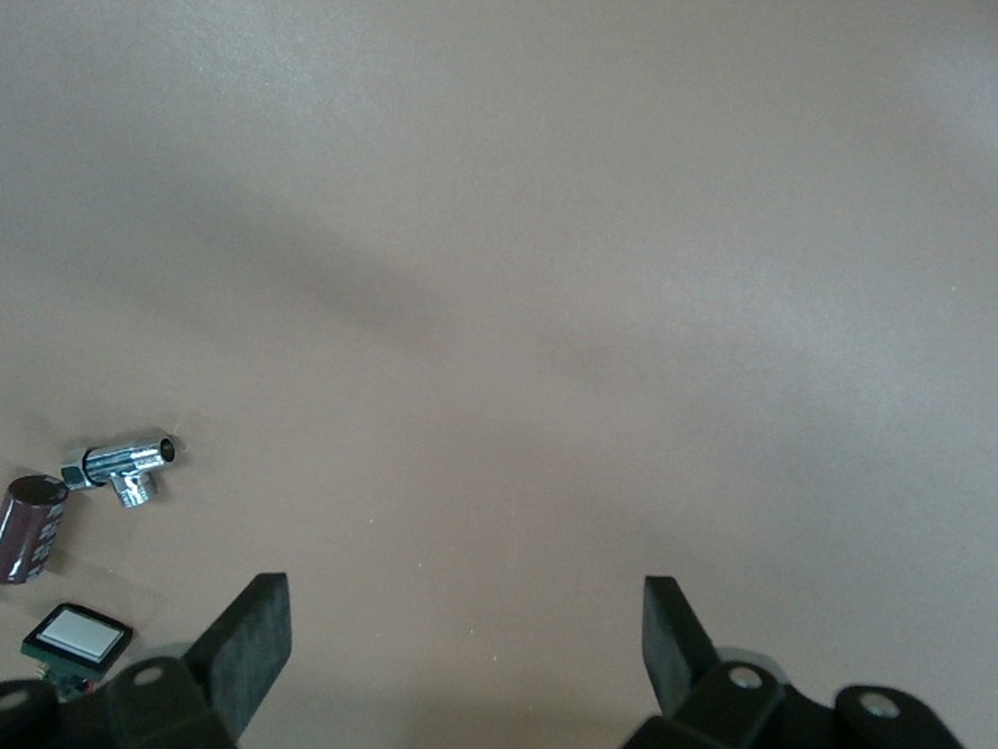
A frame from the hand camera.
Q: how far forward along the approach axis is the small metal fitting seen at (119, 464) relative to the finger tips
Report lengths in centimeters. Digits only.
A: 18.4
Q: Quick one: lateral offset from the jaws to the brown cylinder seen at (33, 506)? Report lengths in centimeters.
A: left by 26.5
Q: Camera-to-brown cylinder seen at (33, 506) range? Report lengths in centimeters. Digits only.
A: 35.0
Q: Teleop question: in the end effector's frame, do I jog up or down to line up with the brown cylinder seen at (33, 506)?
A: down
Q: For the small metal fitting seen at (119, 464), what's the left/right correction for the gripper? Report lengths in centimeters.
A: left by 21.3
